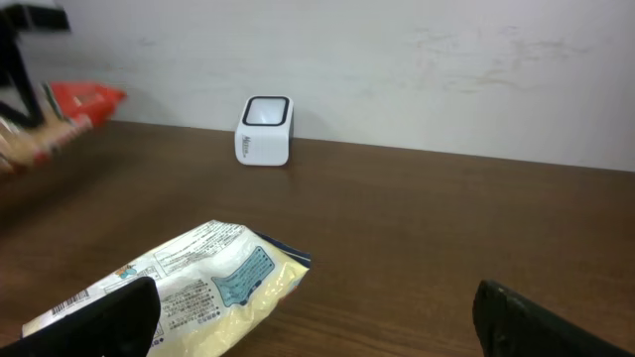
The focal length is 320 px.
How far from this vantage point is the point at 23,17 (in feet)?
1.03

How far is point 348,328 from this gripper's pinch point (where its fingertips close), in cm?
21.1

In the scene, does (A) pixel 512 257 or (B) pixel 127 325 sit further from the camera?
(A) pixel 512 257

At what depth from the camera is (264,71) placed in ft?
2.04

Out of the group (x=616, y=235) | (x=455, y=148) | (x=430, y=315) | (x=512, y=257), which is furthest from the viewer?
(x=455, y=148)

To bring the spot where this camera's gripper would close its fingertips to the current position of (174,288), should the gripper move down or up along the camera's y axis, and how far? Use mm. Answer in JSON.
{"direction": "down", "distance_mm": 56}

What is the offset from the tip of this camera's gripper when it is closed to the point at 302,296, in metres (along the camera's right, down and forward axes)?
(-0.012, 0.080, 0.215)

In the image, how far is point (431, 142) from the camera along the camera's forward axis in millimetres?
600

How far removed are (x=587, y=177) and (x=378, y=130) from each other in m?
0.35

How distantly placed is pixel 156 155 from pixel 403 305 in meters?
0.51

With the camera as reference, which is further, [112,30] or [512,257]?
[112,30]

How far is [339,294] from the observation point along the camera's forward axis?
0.31 metres

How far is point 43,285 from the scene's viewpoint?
1.057ft

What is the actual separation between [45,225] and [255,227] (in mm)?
271

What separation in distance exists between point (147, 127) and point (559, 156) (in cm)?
82.3

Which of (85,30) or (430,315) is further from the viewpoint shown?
(85,30)

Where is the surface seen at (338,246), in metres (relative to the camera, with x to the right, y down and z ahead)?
(0.028, 0.080, 0.374)

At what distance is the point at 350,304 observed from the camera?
0.30 meters

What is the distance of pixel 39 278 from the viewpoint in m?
0.33

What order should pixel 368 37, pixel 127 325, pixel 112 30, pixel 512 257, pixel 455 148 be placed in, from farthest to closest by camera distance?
pixel 112 30
pixel 455 148
pixel 368 37
pixel 512 257
pixel 127 325

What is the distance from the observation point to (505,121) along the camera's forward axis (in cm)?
55.1

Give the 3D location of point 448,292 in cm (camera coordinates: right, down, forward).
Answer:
(13.2, 11.3, 31.4)

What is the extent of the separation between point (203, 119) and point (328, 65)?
30.4 centimetres

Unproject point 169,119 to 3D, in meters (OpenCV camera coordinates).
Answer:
(-0.330, -0.131, 0.728)

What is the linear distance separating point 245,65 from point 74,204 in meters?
0.37

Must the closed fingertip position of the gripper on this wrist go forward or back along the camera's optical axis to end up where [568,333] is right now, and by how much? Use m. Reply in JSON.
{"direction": "back", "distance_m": 0.032}

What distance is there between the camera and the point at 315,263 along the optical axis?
0.35 metres
